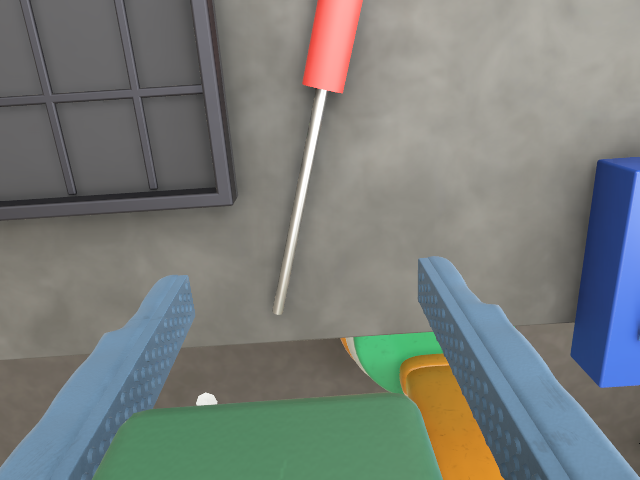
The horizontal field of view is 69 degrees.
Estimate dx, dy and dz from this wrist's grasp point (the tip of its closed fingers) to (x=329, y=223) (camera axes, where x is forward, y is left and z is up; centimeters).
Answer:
(16.7, -1.2, 2.9)

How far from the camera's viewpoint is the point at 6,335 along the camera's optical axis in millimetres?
359

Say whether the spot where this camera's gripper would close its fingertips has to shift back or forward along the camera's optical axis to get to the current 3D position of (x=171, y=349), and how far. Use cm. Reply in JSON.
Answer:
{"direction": "back", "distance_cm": 2.8}

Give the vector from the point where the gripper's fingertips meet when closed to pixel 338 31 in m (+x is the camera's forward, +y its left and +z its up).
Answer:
(0.101, -0.016, 0.137)

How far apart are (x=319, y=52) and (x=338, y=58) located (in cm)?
1.2

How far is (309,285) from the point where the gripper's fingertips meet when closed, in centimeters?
18.4

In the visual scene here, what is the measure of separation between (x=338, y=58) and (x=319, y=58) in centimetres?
1.1

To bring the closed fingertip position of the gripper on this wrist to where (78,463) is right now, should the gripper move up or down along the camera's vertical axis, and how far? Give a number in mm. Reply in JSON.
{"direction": "down", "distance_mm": 24}

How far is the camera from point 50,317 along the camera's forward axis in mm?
355

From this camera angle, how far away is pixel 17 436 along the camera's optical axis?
1313mm

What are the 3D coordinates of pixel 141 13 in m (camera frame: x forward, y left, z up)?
(0.280, 0.107, 0.136)

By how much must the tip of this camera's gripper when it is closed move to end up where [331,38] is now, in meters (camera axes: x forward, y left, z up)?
(0.102, -0.012, 0.134)

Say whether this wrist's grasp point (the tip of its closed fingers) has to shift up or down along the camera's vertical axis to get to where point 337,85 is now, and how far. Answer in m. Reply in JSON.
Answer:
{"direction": "up", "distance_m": 0.110}

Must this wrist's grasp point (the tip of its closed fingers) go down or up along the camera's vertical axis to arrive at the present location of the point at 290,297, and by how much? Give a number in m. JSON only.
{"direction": "down", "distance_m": 0.027}

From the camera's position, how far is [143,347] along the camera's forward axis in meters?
0.121

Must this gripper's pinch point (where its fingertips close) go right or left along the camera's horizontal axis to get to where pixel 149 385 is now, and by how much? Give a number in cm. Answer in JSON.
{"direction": "left", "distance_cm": 3.9}

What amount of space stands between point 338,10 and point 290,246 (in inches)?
5.90

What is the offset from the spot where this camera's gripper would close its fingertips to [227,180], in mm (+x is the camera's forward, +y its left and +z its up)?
(129, 54, 55)

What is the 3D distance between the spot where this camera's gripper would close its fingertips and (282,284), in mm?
166

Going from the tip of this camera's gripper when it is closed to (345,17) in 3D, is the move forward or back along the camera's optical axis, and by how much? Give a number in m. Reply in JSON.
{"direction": "forward", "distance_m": 0.099}
